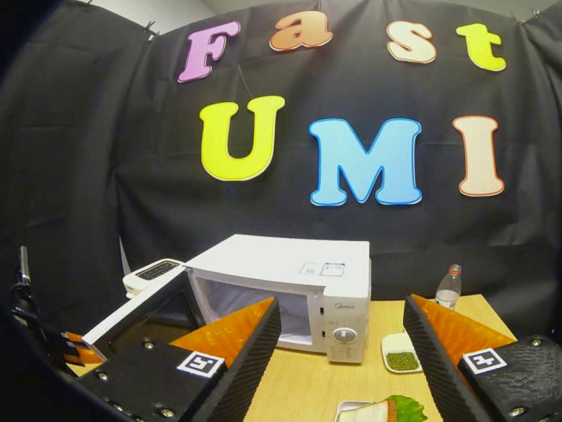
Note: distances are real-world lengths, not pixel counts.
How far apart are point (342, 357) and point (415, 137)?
0.714 meters

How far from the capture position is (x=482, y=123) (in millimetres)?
546

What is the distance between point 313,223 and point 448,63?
782 millimetres

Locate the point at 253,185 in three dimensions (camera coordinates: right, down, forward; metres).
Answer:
(-0.090, -0.092, 0.790)

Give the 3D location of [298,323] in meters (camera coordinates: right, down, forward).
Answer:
(0.028, 0.316, 0.557)

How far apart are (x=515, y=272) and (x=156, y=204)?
1.372m

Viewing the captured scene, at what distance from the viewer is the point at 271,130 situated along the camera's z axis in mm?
737

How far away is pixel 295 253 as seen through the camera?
0.595m

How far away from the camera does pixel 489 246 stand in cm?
58.7

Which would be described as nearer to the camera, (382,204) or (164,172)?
(382,204)

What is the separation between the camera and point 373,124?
0.666m

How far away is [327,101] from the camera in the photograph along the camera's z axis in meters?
0.689

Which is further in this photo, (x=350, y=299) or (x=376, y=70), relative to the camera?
(x=376, y=70)

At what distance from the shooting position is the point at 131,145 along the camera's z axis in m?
0.894

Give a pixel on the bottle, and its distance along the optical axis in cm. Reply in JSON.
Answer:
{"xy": [448, 287], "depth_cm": 47.2}

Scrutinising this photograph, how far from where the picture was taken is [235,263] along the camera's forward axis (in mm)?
546

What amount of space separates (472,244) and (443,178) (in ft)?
0.891
